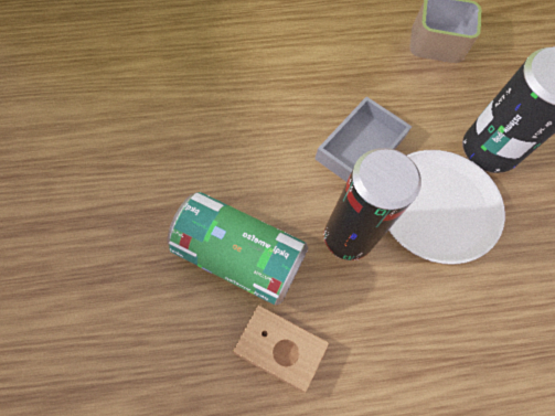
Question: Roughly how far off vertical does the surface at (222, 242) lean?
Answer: 70 deg.

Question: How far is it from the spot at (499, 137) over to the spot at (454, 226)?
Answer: 4 in.

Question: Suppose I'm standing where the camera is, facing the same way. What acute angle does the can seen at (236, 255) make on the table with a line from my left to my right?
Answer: 26 deg.

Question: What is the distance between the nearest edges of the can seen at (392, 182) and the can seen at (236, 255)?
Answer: 1 in.

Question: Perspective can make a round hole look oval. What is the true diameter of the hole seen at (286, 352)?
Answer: 1 in.

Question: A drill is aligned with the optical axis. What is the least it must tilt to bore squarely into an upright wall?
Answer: 65 deg.

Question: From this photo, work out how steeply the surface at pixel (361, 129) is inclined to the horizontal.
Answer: 0 deg.

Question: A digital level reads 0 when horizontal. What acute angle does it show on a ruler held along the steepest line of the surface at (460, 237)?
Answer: 0 deg.

